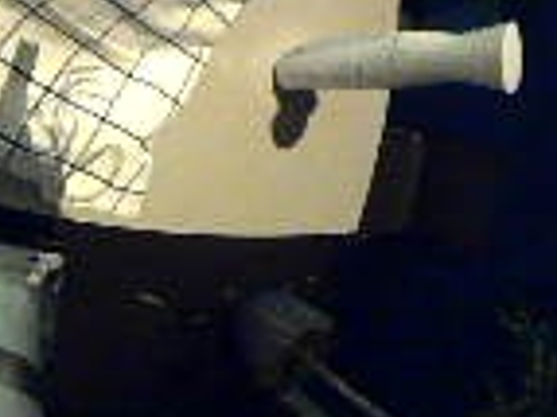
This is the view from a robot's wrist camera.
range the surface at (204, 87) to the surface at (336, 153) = 25 cm
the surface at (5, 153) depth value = 18 cm
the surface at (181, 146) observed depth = 31 cm
